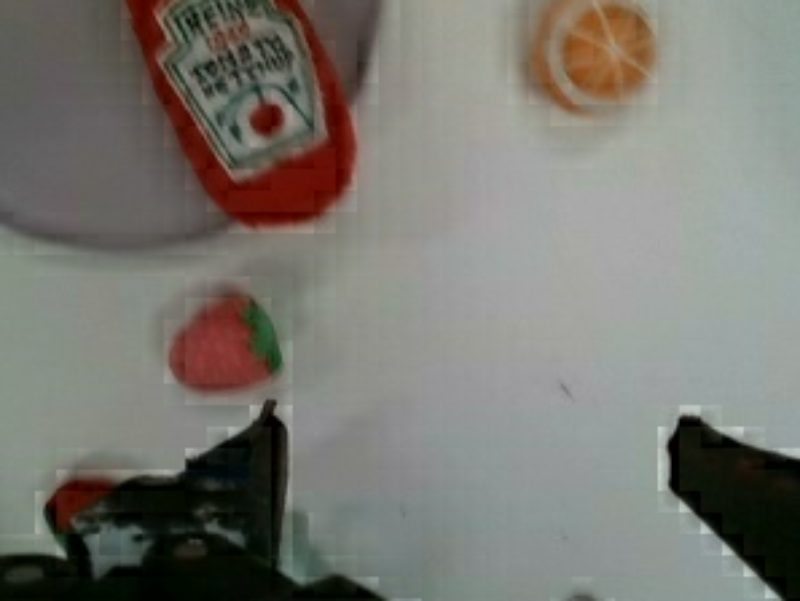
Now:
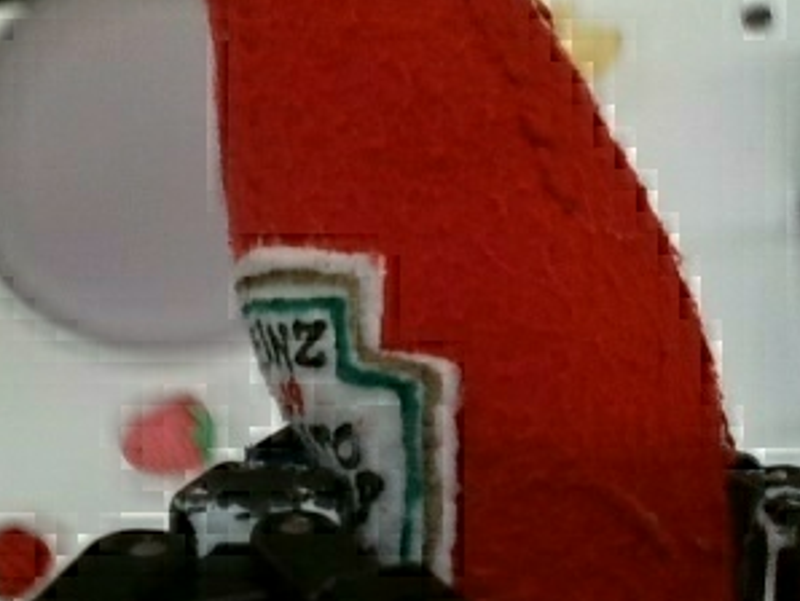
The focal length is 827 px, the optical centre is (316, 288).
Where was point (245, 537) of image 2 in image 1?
on the gripper
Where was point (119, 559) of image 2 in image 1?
on the gripper
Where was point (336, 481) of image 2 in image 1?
on the gripper
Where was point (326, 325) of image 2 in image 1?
moved
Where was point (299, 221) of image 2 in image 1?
moved
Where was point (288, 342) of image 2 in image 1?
moved
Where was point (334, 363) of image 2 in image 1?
moved
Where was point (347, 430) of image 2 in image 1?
moved
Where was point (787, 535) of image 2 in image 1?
on the gripper
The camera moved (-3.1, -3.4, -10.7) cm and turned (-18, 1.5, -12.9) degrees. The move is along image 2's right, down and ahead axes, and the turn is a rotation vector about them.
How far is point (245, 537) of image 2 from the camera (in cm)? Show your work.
In image 1: it moves with the camera, so can't triangulate
Depth by eye ~ 11.3 cm
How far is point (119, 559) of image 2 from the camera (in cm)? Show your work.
In image 1: it moves with the camera, so can't triangulate
Depth by eye ~ 10.0 cm
